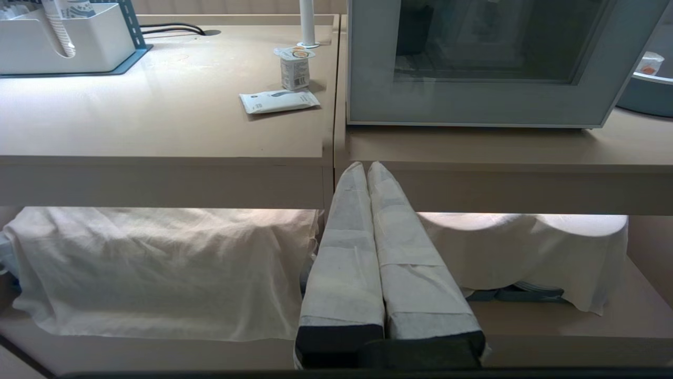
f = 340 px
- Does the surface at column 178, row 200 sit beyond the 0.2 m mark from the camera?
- Yes
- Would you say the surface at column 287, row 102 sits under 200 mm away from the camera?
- No
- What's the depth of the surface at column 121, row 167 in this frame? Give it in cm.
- 48.2 cm
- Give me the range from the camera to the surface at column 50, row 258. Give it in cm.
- 80.0 cm
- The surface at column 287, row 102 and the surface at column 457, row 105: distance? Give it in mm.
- 269 mm
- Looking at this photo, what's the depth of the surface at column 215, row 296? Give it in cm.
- 79.7 cm
